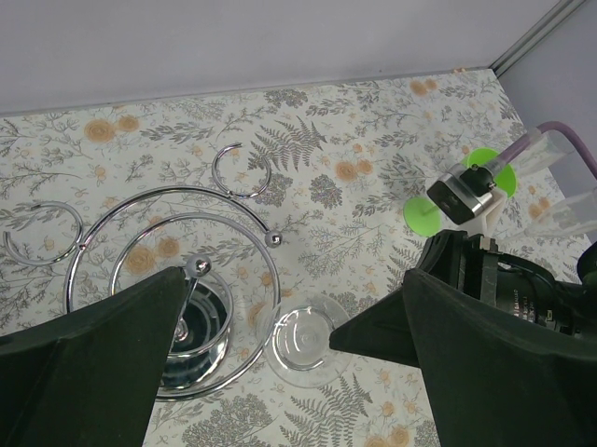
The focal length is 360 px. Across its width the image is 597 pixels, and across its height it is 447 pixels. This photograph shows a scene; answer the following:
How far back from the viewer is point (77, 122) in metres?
0.52

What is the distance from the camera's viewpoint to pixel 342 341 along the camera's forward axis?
264 millimetres

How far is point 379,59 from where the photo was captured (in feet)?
2.28

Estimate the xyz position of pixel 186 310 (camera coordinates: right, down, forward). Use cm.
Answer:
(-14.5, 10.4, 45.7)

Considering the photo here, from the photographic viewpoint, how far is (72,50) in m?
0.45

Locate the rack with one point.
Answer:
(273, 239)

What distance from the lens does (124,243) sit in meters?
0.48

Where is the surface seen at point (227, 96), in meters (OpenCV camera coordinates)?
(-0.124, -0.222, 0.609)

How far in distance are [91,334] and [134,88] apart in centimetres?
55.3

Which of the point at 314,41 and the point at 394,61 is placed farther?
the point at 394,61

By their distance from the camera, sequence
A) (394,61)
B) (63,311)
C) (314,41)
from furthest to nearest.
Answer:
1. (394,61)
2. (314,41)
3. (63,311)

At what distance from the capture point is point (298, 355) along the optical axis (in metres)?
0.50

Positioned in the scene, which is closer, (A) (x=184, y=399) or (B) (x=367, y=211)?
(A) (x=184, y=399)

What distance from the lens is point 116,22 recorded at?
1.416ft

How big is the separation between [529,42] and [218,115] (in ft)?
2.38

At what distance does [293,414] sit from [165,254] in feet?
0.89

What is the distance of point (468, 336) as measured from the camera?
9.4cm

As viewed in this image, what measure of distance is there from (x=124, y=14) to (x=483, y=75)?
0.78 m
